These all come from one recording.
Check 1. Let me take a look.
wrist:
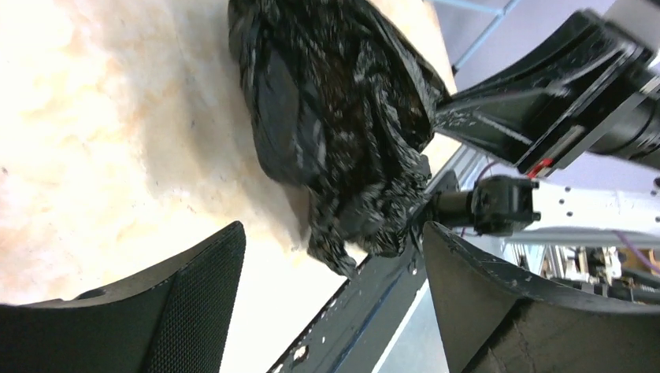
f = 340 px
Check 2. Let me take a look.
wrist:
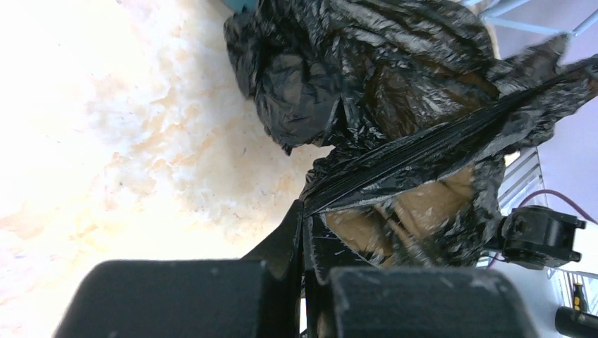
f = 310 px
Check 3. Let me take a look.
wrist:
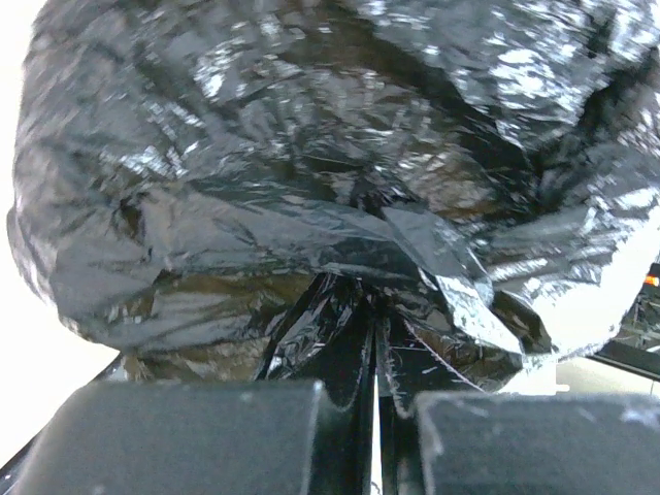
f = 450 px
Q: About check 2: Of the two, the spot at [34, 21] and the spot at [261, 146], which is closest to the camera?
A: the spot at [34, 21]
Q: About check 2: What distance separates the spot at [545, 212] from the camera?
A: Approximately 42.8 cm.
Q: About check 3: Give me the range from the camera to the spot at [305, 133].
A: Around 13.5 cm.
